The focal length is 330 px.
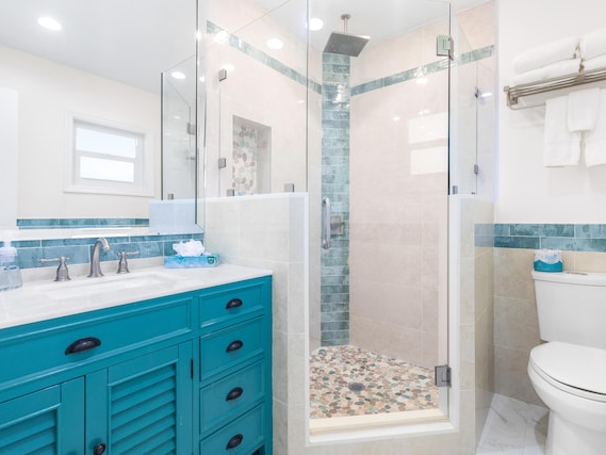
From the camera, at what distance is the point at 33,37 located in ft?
4.42

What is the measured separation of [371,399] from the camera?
189cm

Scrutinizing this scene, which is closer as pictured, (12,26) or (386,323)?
(12,26)

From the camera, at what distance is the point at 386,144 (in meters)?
2.48

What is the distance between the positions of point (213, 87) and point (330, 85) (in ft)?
2.61

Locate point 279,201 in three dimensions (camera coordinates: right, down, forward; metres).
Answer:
(-0.11, -0.12, 1.52)

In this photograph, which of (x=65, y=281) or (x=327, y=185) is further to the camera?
(x=327, y=185)

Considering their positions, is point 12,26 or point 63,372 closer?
point 63,372

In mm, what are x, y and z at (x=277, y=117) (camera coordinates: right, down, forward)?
(-153, -669, 2002)

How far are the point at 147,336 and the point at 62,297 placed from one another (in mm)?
297

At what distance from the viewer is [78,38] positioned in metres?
1.46

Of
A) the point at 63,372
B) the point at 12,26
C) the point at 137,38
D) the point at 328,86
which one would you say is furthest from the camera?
the point at 328,86

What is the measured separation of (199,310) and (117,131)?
0.97 metres

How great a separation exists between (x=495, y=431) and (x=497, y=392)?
1.40ft

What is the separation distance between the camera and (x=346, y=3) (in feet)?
6.65

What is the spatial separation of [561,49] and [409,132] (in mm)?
934

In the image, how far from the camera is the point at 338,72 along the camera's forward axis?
2244mm

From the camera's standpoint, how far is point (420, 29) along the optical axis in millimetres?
2017

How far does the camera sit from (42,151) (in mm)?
1348

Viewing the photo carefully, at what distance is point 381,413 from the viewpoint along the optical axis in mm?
1665

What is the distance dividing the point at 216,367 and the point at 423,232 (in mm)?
1616

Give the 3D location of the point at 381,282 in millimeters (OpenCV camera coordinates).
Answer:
(617, 432, 2526)

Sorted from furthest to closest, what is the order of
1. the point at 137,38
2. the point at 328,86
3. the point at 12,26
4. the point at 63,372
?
the point at 328,86 > the point at 137,38 > the point at 12,26 > the point at 63,372
